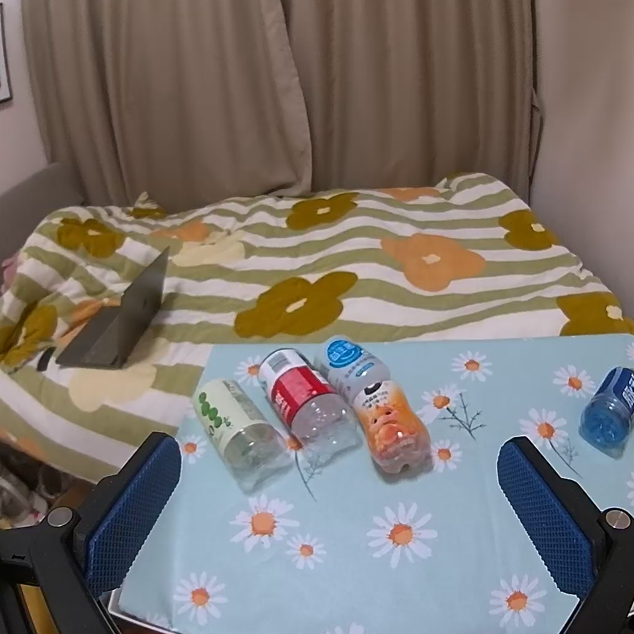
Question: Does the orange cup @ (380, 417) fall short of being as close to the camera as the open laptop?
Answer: no

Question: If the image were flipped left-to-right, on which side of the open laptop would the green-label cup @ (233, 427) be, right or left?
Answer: left

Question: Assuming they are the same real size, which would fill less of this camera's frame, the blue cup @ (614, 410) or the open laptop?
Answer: the open laptop

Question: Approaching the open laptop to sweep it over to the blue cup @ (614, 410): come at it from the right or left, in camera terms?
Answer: left

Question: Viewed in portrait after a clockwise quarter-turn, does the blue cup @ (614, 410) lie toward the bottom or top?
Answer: bottom

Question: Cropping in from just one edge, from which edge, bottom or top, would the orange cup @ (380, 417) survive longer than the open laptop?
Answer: top

